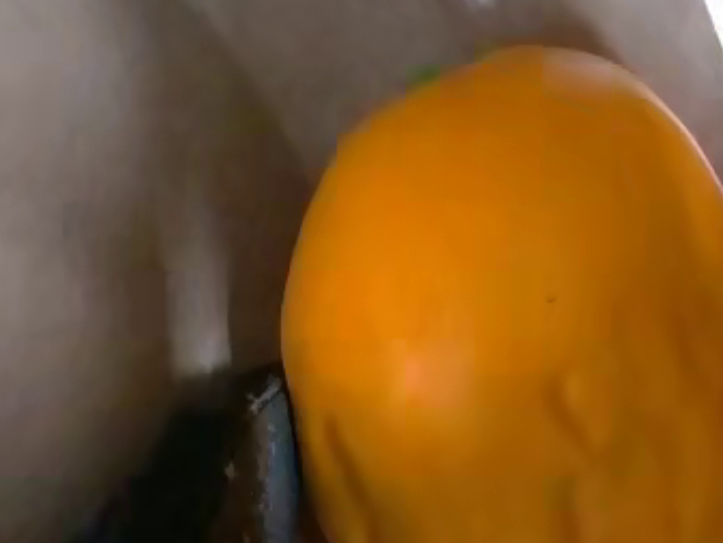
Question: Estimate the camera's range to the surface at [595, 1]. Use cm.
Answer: 13.0 cm

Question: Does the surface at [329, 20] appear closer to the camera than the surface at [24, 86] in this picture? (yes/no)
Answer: no

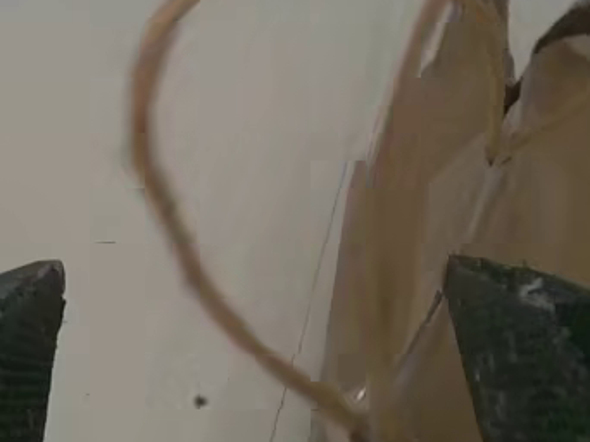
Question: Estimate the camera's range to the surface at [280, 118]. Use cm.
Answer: 37.8 cm

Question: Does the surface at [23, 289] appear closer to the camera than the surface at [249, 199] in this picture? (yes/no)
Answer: yes

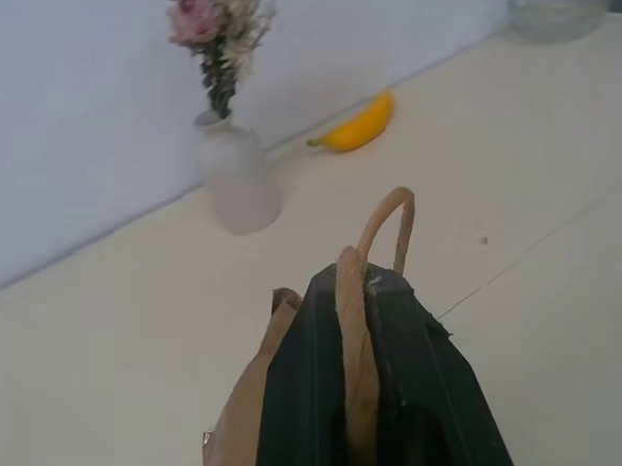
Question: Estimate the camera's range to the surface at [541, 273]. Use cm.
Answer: 36.2 cm

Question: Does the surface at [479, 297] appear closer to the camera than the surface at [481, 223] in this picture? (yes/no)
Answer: yes

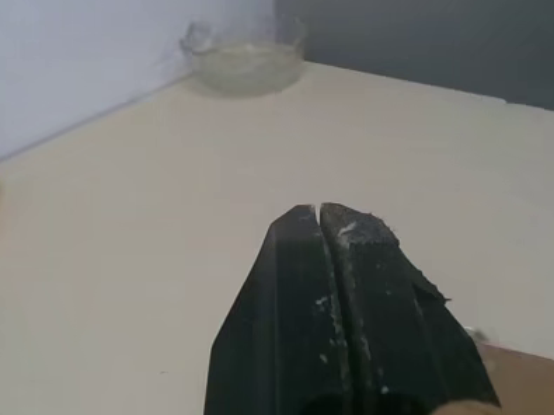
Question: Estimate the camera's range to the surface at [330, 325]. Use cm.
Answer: 6.5 cm

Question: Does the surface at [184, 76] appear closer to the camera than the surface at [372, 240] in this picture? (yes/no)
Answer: no

